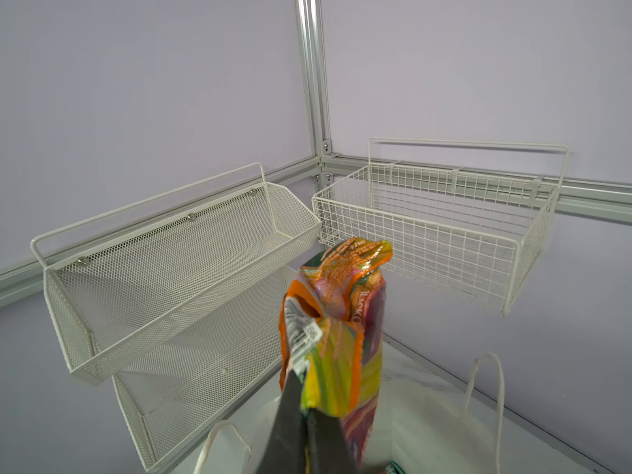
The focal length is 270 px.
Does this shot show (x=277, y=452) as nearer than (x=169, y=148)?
Yes

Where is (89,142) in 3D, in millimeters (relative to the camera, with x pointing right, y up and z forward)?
(-281, 110, 314)

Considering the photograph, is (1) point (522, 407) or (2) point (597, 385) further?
(1) point (522, 407)

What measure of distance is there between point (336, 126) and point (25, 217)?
1.620 feet

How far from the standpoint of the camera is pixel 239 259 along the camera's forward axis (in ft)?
1.555

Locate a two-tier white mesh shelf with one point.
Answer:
(175, 279)

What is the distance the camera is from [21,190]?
28.2cm

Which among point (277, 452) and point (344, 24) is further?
point (344, 24)

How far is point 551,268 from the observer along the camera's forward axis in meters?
0.383

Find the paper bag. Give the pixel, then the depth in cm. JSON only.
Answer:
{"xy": [421, 419], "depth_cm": 30.1}

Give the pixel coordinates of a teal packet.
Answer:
(394,469)

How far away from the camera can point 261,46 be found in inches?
17.47

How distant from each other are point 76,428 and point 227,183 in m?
0.417

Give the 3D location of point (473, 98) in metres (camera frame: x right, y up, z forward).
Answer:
(0.211, 0.174, 0.363)

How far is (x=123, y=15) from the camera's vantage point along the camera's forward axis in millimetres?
306

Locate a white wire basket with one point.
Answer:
(441, 229)

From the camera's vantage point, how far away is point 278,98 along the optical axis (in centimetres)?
49.1

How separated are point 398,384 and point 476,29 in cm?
40.7

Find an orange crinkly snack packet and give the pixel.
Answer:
[339,328]

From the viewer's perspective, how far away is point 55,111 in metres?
0.286

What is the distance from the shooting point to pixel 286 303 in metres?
0.097

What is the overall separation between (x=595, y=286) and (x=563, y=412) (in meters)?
0.224
